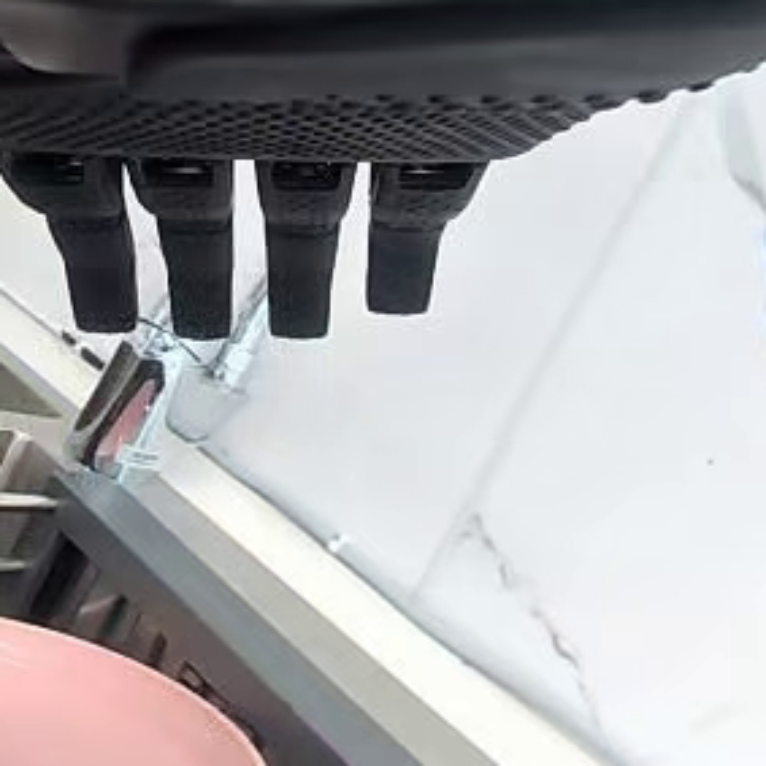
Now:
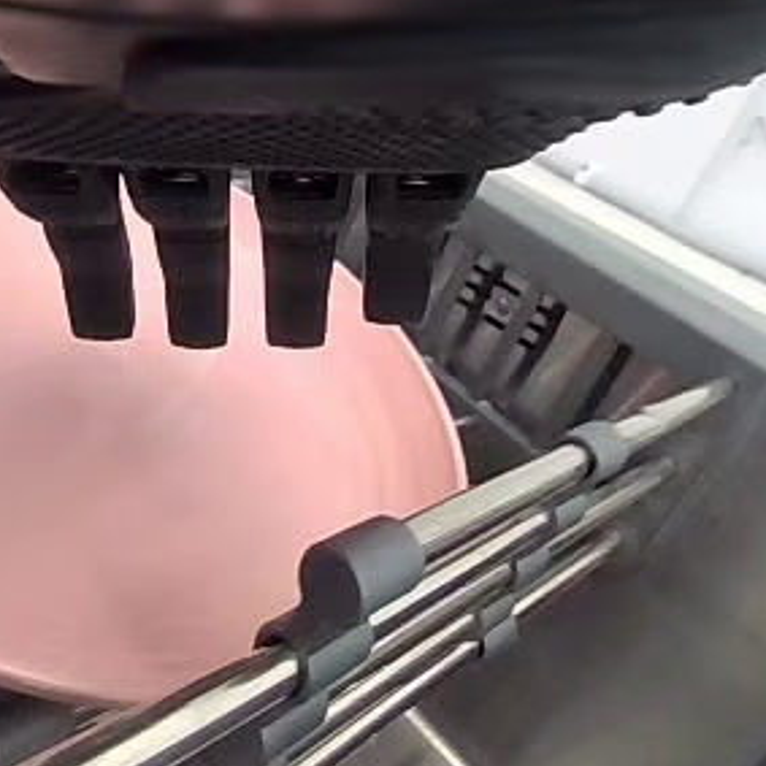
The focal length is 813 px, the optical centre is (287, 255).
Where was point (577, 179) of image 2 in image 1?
[331, 548]
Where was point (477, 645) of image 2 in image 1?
out of view
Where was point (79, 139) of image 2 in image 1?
on the gripper
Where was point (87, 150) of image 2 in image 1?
on the gripper
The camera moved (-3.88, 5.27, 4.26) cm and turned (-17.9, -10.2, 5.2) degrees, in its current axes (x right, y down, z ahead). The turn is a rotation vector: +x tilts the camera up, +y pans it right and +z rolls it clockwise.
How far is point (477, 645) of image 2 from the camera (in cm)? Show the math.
Same point in image 1: out of view, so can't triangulate
Depth ≈ 18.1 cm
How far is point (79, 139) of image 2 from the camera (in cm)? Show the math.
Same point in image 1: it moves with the camera, so can't triangulate
Depth ≈ 8.3 cm
